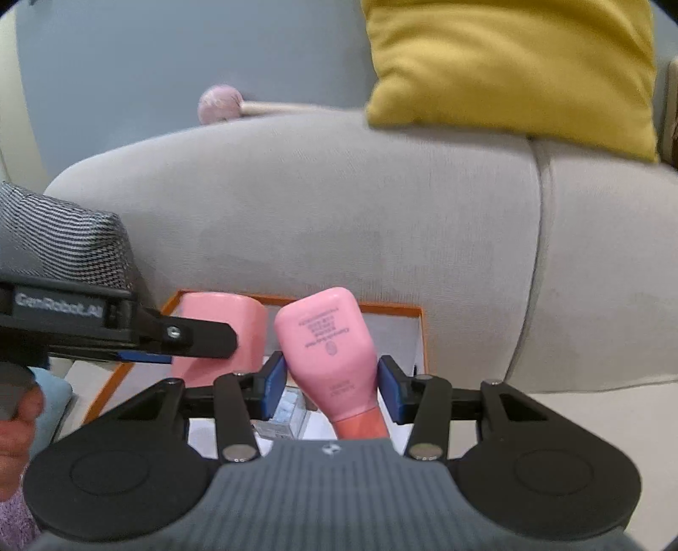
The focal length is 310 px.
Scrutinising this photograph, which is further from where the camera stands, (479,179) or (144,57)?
(144,57)

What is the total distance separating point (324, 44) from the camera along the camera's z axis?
0.323 meters

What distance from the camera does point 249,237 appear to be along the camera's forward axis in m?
0.327

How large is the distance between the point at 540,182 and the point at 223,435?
1.040 feet

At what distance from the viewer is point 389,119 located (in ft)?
0.873

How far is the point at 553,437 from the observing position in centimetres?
5.2

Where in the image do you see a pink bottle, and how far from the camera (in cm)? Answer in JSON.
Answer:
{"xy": [326, 348], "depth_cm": 12.4}

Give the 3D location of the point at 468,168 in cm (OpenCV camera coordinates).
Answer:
(13.2, -11.5, 24.9)

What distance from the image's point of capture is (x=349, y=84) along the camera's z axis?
0.354 m

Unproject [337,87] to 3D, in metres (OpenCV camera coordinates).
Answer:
(0.014, -0.283, 0.360)

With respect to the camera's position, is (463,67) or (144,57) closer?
(463,67)

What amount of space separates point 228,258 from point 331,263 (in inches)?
4.86

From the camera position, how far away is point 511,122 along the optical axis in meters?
0.222

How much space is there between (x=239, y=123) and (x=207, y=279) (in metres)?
0.197

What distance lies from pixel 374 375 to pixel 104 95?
0.680 m

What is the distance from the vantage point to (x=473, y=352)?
315 mm

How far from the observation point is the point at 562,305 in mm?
258

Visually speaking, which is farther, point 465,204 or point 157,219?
point 157,219
